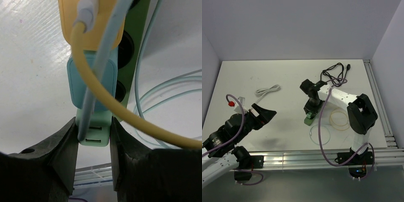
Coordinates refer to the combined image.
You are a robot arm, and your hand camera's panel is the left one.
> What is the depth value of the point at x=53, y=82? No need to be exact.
18 cm
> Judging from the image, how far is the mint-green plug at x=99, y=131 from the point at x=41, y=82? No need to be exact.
10 cm
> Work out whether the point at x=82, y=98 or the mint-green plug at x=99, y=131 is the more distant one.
the mint-green plug at x=99, y=131
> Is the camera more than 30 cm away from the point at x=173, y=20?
no
